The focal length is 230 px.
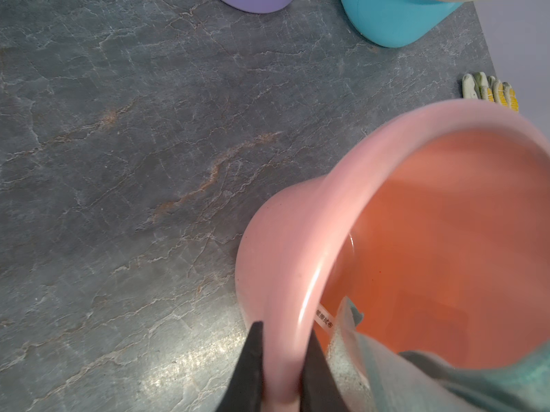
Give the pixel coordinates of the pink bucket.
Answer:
(334, 214)

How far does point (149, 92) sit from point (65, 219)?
144mm

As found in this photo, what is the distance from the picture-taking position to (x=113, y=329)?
21.7 centimetres

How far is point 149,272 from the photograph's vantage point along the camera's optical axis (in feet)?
0.758

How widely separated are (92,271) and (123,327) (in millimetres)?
57

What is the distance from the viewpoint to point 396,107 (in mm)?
365

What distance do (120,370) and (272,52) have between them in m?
0.371

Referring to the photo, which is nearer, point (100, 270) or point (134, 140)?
point (100, 270)

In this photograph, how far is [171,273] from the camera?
0.237 meters

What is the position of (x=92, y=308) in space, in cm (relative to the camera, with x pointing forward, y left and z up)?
(21.3, 16.8, -8.8)

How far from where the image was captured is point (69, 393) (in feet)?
0.663

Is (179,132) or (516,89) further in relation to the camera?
(516,89)

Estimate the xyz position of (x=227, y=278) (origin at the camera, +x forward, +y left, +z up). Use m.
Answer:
(0.254, 0.052, -0.074)

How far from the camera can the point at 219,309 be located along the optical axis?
24.9 centimetres

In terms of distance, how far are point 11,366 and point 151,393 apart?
4.47 inches

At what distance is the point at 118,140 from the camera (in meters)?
0.234

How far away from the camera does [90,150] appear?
0.740 feet
